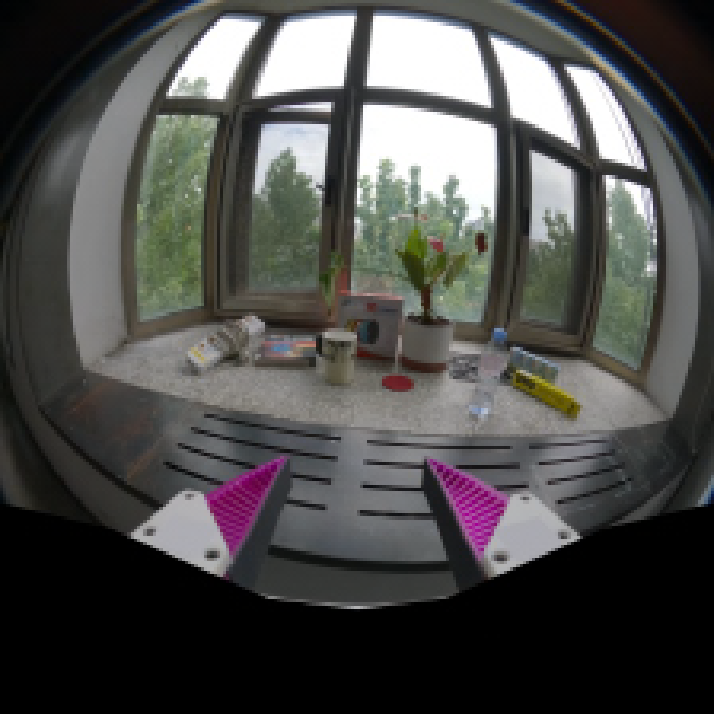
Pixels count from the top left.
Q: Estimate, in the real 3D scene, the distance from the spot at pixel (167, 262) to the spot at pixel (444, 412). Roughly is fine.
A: 127 centimeters
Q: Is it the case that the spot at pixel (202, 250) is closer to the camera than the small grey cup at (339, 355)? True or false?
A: false
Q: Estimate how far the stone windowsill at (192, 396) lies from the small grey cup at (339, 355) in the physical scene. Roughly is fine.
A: 40 centimeters
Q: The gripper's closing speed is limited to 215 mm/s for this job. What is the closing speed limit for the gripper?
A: The gripper's closing speed limit is 215 mm/s.
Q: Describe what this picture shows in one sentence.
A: A gripper with two pink-ribbed fingers faces a windowsill holding a few everyday objects, with trees visible outside the windows.
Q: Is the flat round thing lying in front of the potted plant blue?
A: No, the flat round thing in front of the potted plant is red.
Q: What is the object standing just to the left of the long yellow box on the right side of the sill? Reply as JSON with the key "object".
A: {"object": "clear plastic bottle"}
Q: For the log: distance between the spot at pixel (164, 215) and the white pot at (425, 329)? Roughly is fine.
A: 120 centimeters
